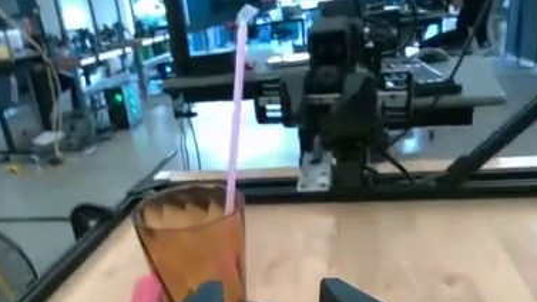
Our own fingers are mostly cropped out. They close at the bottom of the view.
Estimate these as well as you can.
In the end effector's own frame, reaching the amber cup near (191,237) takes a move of 1.4 in to the left, 2.9 in down and 8.3 in forward.
